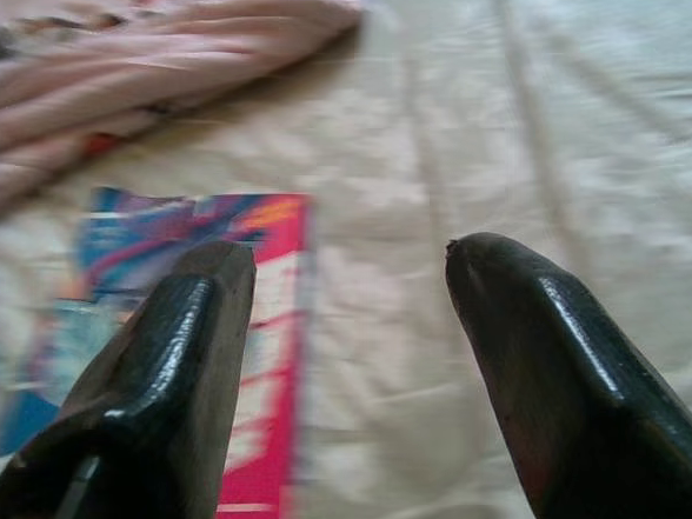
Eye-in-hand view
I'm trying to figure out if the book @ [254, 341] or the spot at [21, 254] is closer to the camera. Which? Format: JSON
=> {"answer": "book @ [254, 341]"}
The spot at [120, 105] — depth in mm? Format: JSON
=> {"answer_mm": 373}
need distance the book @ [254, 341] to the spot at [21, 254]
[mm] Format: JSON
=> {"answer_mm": 183}
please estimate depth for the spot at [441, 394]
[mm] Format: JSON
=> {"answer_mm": 251}
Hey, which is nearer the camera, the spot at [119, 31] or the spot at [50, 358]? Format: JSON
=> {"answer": "spot at [50, 358]"}
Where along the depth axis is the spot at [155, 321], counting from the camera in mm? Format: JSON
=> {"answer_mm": 64}
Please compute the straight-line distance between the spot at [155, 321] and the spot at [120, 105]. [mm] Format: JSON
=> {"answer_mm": 368}
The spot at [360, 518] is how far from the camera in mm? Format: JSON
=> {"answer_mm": 219}
